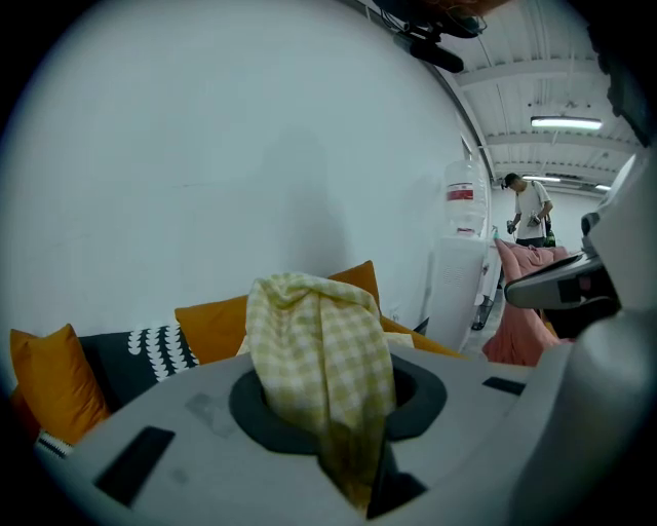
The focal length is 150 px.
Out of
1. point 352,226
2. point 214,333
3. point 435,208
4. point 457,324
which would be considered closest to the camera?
point 214,333

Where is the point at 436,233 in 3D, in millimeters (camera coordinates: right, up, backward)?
(762, 203, -967)

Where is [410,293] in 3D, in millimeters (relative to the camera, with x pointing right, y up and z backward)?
(496, -192, -885)

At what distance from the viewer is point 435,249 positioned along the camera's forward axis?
98.9cm

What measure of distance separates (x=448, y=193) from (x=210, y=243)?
1.15 m

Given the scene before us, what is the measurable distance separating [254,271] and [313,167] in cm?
36.7

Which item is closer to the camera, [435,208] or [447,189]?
[447,189]

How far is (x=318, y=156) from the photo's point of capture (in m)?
0.45

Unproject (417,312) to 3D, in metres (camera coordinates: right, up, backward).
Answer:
(0.635, -0.368, -1.009)

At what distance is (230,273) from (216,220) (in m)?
0.14

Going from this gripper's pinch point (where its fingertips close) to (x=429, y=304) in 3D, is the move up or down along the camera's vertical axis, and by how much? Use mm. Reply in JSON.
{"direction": "down", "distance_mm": 293}

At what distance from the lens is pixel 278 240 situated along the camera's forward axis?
0.43m

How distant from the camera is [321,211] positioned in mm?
490

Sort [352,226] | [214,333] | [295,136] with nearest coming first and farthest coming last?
1. [214,333]
2. [295,136]
3. [352,226]

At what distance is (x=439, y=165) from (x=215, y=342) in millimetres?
1528

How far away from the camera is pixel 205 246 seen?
0.33 meters

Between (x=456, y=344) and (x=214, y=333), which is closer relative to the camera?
(x=214, y=333)

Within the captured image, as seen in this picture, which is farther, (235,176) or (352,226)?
(352,226)

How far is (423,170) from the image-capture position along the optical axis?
780mm

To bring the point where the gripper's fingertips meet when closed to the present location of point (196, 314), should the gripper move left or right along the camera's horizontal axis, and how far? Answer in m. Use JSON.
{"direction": "left", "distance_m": 0.285}

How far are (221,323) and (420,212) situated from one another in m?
1.02

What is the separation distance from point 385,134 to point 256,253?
0.76 metres

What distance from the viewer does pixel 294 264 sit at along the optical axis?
1.550ft

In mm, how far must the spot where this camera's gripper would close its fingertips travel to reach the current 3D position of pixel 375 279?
383

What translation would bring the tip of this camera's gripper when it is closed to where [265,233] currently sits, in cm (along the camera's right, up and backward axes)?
(-18.7, 13.3, -30.1)

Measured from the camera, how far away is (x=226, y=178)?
32.7 centimetres

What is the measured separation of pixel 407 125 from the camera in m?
0.65
